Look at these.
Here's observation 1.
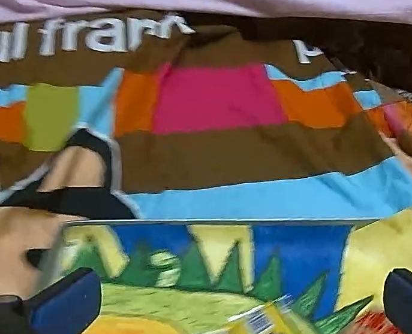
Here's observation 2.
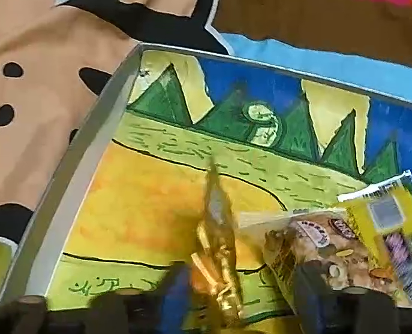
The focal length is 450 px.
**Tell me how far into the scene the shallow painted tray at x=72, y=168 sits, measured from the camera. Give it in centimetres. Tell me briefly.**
Roughly 22.9 cm from the viewpoint.

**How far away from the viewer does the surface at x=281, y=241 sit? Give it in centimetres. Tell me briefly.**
Looks like 21.2 cm.

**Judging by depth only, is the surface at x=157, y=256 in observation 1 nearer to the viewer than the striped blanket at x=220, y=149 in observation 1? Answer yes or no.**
Yes.

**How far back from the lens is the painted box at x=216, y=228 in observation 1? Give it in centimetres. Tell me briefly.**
Somewhere near 40.5 cm.

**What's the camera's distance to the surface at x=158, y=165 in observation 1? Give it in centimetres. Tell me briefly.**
That's 45.6 cm.

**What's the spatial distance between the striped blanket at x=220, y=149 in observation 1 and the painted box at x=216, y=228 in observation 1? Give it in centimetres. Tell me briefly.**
Straight line: 10.2 cm.

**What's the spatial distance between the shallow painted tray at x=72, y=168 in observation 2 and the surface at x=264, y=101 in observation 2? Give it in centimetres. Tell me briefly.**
Looks like 14.7 cm.

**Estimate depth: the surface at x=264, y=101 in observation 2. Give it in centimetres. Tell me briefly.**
Roughly 31.2 cm from the viewpoint.

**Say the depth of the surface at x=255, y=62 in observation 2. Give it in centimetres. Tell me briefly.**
Somewhere near 31.0 cm.

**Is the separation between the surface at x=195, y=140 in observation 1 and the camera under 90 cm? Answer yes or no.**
Yes.

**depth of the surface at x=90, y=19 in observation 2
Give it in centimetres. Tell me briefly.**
29.4 cm or so.

